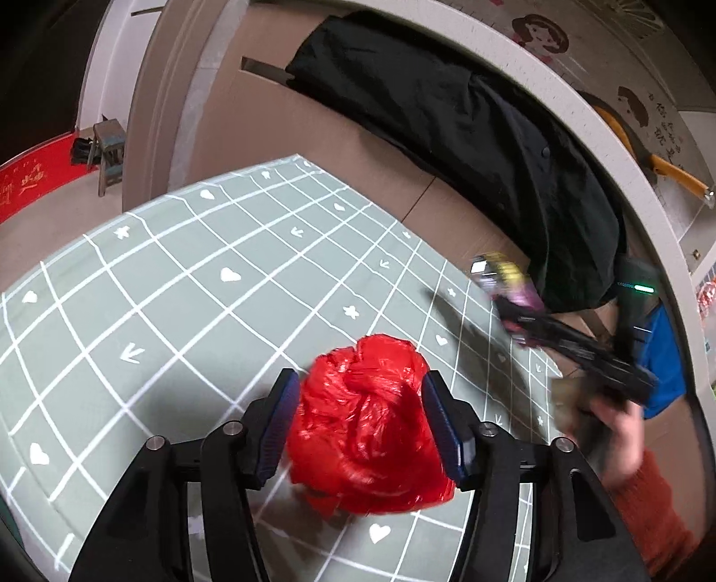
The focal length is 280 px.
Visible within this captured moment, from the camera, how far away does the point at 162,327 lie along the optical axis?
14.2 centimetres

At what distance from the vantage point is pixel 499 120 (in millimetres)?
260

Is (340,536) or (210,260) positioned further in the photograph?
(210,260)

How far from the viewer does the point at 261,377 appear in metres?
0.16

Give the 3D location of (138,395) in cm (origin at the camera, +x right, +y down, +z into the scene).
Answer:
(-12.3, 5.2, 11.0)

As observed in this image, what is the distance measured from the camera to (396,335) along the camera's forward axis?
9.73 inches

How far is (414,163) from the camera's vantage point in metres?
0.35

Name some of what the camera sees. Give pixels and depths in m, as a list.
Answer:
- checked tablecloth (179, 278): 0.169 m

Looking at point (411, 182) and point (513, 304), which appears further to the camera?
point (411, 182)

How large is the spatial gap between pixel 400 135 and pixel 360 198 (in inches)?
4.48

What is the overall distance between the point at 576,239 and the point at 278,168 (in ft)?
1.40

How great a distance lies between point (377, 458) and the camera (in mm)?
111

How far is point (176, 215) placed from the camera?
0.652ft

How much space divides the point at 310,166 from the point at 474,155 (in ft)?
0.79

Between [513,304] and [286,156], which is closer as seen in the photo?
[513,304]

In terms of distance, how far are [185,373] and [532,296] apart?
283mm

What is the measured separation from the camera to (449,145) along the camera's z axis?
30.2 cm

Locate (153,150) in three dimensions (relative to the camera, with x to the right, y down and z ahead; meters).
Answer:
(-0.423, -0.313, 0.378)
